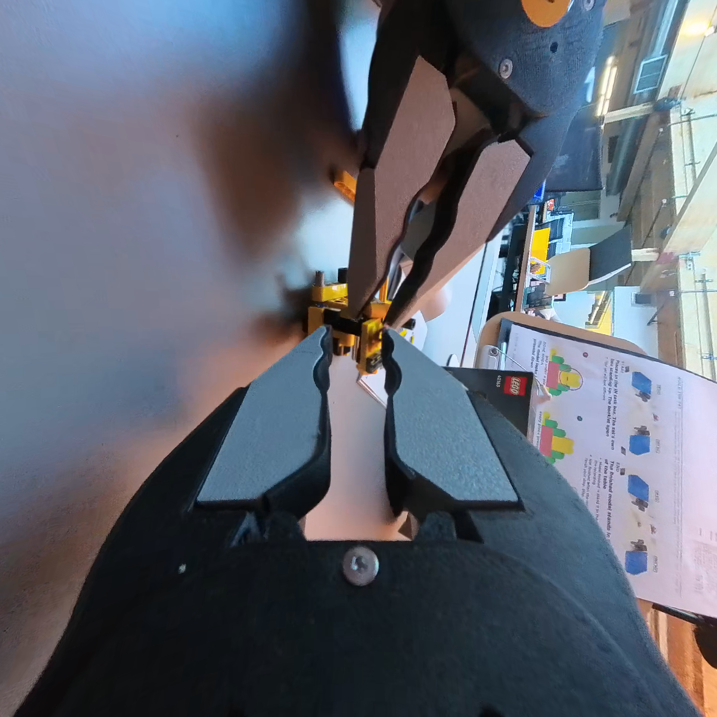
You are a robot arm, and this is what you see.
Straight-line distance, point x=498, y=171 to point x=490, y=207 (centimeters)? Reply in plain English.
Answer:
The distance separating point x=498, y=171 and point x=490, y=207 is roughly 1.4 centimeters.
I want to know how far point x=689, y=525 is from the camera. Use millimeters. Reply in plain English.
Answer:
Point x=689, y=525 sits 358 millimeters from the camera.
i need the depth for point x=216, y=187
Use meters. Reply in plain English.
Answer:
Measured from the camera, point x=216, y=187 is 0.124 meters away.
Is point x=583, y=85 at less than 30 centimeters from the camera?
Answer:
Yes
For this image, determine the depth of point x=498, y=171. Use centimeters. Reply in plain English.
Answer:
Point x=498, y=171 has a depth from the camera of 13.4 centimeters.
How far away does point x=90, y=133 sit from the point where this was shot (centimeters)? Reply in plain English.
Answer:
The estimated depth of point x=90, y=133 from the camera is 8.9 centimeters.
